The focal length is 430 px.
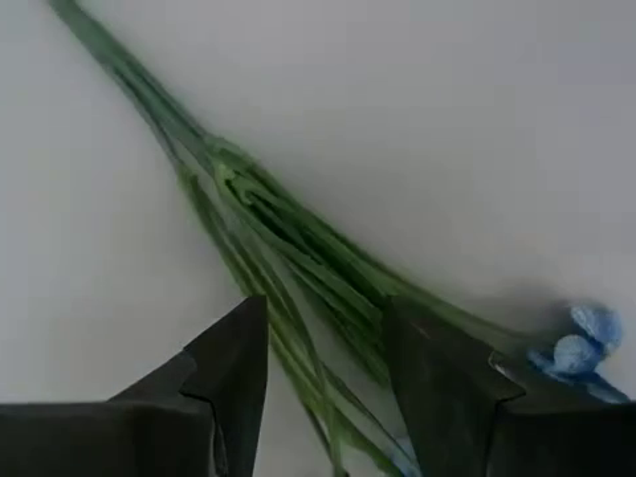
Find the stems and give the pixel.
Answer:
[343, 282]

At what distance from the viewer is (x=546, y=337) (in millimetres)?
139

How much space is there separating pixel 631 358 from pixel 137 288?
156mm

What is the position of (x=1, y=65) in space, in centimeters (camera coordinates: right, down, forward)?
(-8.1, -4.4, 10.3)

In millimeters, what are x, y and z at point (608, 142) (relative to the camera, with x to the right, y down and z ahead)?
(84, -28, 130)

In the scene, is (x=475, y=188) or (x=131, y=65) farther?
(x=475, y=188)

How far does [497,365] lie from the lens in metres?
0.07

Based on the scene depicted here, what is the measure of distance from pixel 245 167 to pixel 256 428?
0.211ft

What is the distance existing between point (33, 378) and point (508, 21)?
0.17 meters

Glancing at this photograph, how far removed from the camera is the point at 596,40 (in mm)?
123

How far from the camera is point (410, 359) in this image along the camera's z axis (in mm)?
89

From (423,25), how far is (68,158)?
10.1cm

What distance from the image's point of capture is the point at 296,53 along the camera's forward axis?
0.11 metres

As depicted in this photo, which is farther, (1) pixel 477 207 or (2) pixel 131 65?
(1) pixel 477 207

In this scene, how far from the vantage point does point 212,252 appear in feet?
0.38

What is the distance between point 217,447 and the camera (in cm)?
5.9

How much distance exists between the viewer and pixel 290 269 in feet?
0.39
